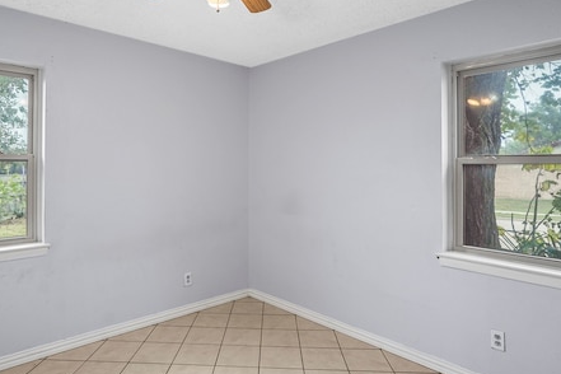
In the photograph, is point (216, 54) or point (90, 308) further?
point (216, 54)

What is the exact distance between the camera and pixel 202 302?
147 inches

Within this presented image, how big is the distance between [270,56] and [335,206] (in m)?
1.60

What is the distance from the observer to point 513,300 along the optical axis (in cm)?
243

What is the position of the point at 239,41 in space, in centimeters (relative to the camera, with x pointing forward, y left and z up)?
(319, 36, 128)

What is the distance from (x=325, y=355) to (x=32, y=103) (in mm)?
2908

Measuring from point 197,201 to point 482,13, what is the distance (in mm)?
2753

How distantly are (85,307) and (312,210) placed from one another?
2065mm

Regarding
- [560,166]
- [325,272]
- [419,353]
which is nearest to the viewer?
[560,166]

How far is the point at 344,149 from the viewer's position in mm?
3264

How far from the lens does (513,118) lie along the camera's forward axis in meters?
2.53

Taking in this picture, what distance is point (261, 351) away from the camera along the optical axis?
9.70 ft

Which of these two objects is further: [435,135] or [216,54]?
[216,54]

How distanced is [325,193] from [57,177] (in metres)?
2.20

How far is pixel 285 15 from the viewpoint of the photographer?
2675 millimetres

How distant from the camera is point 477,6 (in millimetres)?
2490

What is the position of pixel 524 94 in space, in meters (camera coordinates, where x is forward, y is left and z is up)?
(2.48, -1.55, 0.60)

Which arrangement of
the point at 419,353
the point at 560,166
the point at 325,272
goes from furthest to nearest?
1. the point at 325,272
2. the point at 419,353
3. the point at 560,166

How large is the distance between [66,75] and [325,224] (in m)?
2.46

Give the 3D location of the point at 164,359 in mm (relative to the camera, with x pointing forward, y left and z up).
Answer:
(2782, 854, -1253)

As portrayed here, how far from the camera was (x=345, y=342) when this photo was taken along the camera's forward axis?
314 centimetres

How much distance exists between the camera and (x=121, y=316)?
10.4ft
